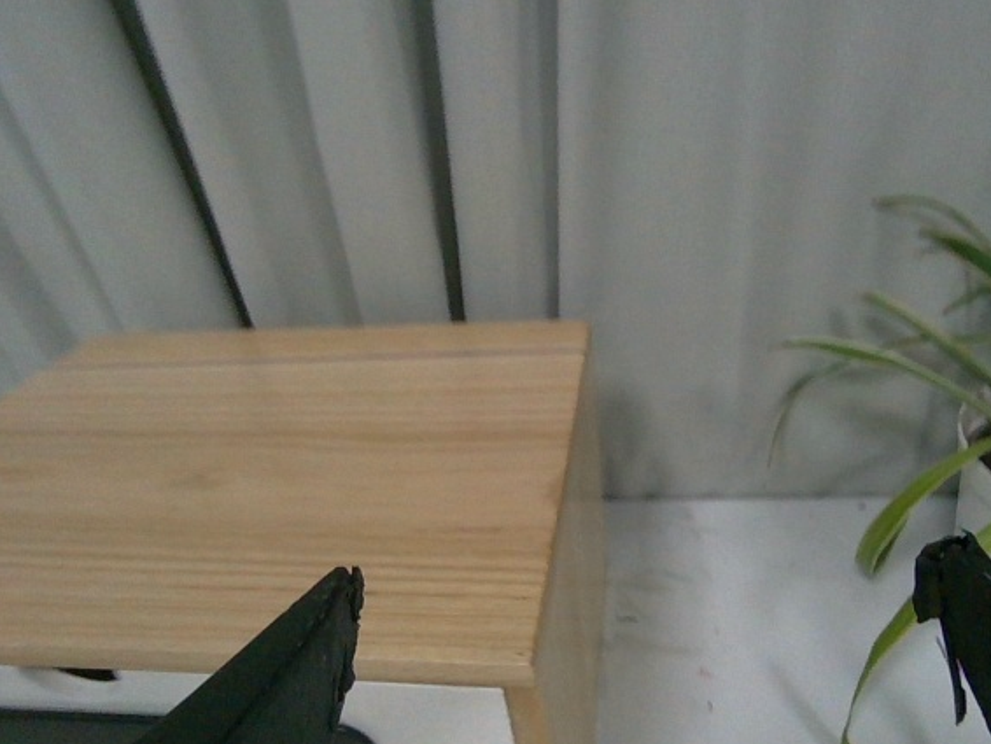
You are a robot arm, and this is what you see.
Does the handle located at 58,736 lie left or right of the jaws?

left

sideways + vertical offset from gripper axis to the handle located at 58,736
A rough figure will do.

20 centimetres left / 17 centimetres down

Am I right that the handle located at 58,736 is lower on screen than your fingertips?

yes

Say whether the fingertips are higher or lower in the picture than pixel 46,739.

higher

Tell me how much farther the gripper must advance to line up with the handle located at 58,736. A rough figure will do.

around 9 centimetres

